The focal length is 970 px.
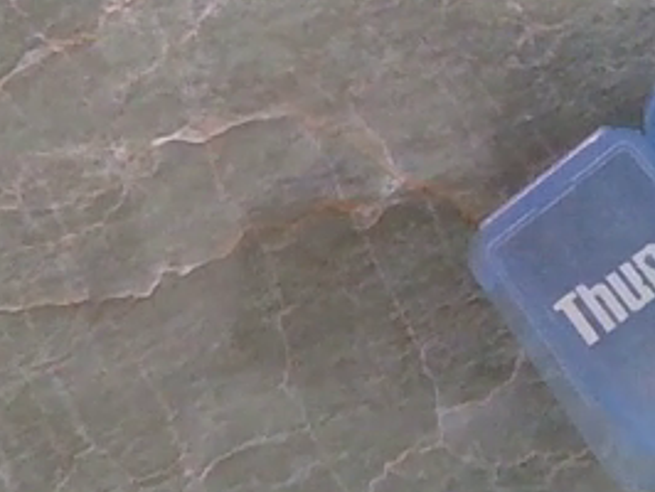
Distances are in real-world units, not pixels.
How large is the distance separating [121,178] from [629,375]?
0.286 ft

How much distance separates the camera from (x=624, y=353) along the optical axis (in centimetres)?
12.8

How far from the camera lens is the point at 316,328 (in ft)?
0.53

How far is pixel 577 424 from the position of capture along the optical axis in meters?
0.14

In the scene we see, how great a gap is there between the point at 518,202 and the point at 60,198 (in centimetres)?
8.0

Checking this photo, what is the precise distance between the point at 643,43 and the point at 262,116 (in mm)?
60

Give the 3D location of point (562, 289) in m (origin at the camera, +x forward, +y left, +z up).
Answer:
(0.130, -0.032, -0.006)

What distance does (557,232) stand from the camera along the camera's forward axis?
0.13 metres

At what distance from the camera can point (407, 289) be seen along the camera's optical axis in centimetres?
15.5

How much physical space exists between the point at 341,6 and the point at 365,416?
6.7 centimetres

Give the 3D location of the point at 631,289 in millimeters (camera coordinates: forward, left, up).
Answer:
(126, -40, -6)

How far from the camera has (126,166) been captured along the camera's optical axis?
16.3cm

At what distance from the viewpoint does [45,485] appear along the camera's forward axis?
17.7 cm

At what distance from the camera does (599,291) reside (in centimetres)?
12.8

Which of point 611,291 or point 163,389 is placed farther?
point 163,389

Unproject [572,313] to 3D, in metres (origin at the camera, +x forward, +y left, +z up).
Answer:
(0.129, -0.033, -0.009)

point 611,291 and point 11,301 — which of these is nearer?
point 611,291

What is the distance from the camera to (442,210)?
0.499 ft

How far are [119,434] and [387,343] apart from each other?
51 millimetres

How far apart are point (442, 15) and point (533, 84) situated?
0.057 ft

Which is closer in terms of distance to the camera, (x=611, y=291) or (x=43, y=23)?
(x=611, y=291)
